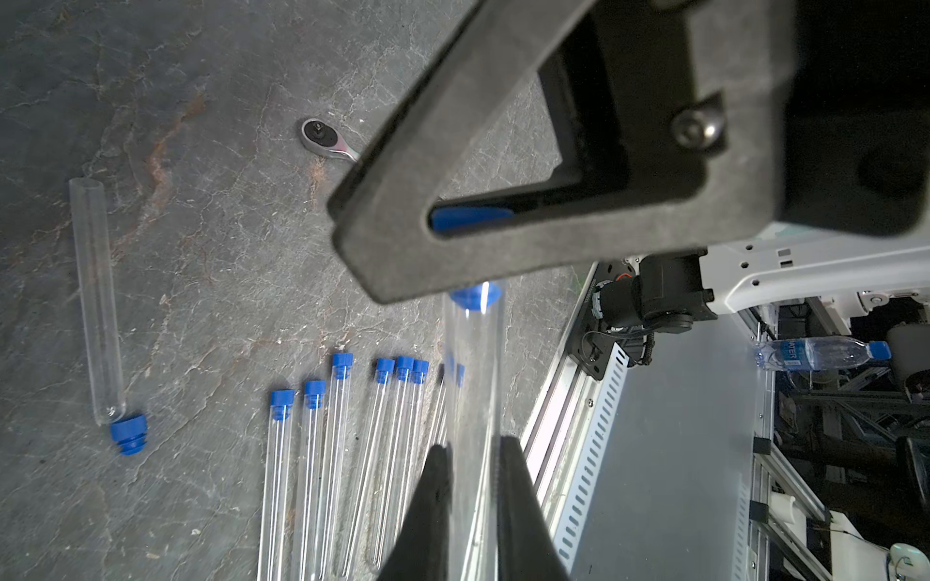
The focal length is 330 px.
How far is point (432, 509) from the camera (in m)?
0.070
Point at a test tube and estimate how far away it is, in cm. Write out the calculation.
Position in the image: (88, 198)
Opposite edges: (85, 178), (110, 422)
Apparent size = sqrt((110 - 85)^2 + (422 - 178)^2) = 245 px
Physical size: about 15.6 cm
Distance = focal length * physical size / apparent size = 330 * 15.6 / 245 = 21.0 cm
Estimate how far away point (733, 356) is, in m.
0.660
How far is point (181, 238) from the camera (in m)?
0.244
